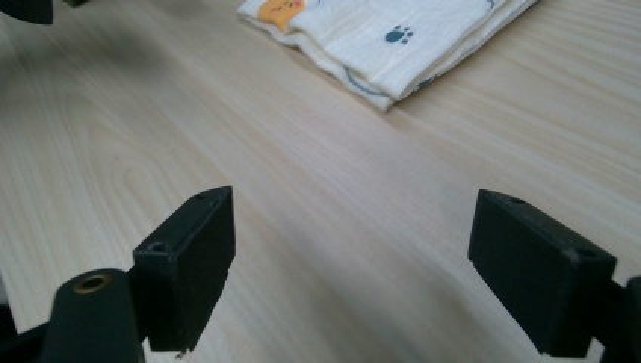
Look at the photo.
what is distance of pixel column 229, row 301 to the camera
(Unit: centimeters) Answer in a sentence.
Pixel column 229, row 301 is at a depth of 12.9 cm.
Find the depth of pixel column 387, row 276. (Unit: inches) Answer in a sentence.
Pixel column 387, row 276 appears at a camera distance of 4.9 in.
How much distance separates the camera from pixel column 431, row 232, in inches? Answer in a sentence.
From the viewpoint of this photo, pixel column 431, row 232 is 5.1 in away.
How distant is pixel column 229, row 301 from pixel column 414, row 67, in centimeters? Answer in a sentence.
The straight-line distance between pixel column 414, row 67 and pixel column 229, row 301 is 13.1 cm.
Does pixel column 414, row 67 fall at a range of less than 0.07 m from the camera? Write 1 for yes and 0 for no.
0
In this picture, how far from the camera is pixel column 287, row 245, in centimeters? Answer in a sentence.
Pixel column 287, row 245 has a depth from the camera of 13.7 cm.
